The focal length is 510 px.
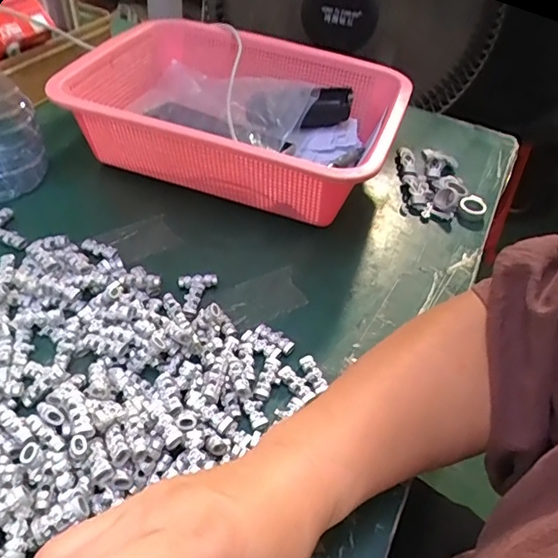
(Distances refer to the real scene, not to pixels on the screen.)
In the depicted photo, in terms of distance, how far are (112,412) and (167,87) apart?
37.7cm

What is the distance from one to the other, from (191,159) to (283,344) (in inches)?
7.21

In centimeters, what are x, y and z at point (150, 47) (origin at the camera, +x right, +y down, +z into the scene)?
(-14.0, -25.1, 55.7)

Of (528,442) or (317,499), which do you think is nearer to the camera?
(317,499)

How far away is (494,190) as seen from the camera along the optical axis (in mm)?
539

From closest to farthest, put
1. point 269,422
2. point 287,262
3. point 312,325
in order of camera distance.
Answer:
1. point 269,422
2. point 312,325
3. point 287,262

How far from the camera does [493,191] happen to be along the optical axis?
1.766ft

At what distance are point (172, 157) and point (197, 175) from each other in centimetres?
2.6

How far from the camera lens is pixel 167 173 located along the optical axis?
471 millimetres

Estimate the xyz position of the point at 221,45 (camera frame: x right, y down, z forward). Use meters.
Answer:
(-0.063, -0.255, 0.561)

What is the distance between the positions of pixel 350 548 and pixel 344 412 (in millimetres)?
81

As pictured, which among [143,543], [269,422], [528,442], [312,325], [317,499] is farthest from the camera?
[312,325]

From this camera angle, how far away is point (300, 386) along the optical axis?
1.114 feet

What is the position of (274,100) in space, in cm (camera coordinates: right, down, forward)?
(-0.5, -16.9, 48.7)

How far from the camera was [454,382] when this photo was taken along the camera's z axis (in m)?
0.279

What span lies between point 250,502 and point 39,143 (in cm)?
40.0

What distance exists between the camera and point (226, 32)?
0.550 m

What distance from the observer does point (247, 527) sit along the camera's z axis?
7.42 inches

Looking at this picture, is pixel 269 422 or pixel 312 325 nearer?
pixel 269 422

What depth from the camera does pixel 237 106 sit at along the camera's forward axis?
51.0 cm

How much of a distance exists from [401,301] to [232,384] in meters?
0.162

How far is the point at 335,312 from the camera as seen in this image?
0.398m
